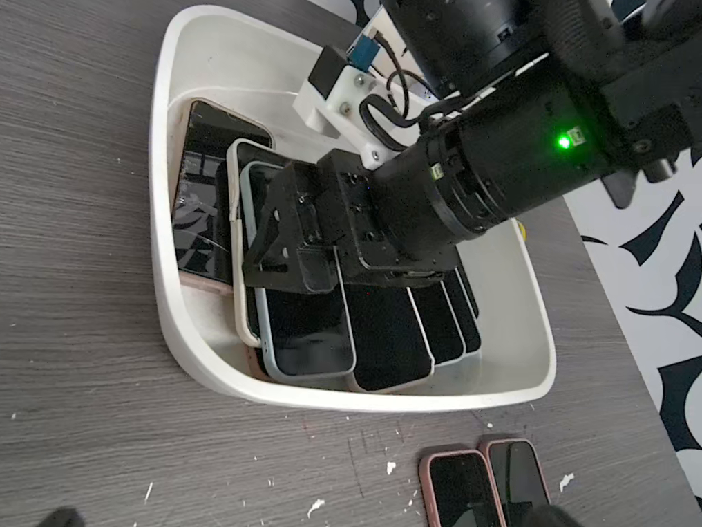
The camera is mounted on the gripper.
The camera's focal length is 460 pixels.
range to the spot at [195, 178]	327 millimeters
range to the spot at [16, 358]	229 millimeters
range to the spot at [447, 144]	232 millimeters
